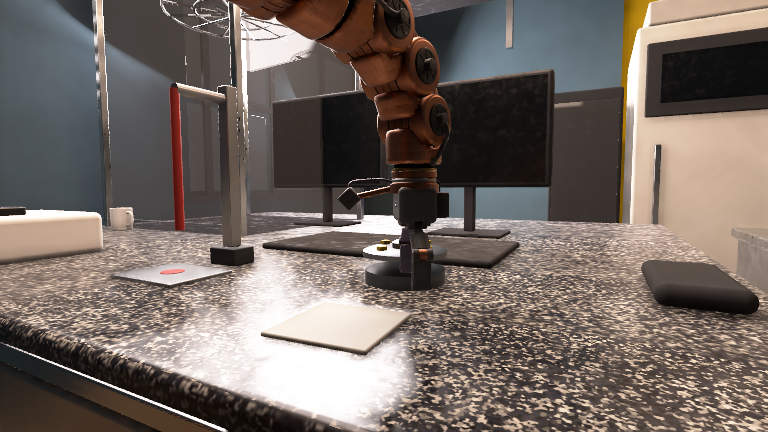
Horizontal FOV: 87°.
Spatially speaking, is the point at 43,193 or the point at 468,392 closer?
the point at 468,392

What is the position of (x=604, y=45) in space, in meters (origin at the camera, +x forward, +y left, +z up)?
(3.430, -1.849, 1.430)

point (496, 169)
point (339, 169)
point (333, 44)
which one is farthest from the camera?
point (339, 169)

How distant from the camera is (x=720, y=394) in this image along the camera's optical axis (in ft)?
1.131

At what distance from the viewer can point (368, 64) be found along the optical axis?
1.593ft

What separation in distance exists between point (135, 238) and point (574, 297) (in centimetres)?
139.1

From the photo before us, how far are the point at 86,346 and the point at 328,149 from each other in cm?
144.7

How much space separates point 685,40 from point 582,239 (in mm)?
1609

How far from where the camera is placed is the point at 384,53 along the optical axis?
18.79 inches

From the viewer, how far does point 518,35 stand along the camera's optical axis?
3741 mm

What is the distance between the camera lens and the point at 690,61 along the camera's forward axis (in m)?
2.152

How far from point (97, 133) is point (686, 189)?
314.2cm

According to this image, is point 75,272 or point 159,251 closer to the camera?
point 75,272

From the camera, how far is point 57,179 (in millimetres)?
1972

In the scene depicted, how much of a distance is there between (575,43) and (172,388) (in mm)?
4006

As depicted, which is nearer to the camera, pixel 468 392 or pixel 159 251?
pixel 468 392

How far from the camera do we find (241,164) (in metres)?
1.436

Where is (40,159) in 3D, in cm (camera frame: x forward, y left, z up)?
(191.0, 160.4, 26.4)

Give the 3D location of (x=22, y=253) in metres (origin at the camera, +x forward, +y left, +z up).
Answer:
(0.954, 0.843, -0.087)

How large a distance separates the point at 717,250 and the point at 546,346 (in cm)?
234.9

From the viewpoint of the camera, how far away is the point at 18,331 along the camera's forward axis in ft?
1.729

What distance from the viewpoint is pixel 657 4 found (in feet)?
7.297

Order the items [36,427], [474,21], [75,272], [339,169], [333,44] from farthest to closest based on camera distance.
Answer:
[474,21] → [339,169] → [75,272] → [36,427] → [333,44]
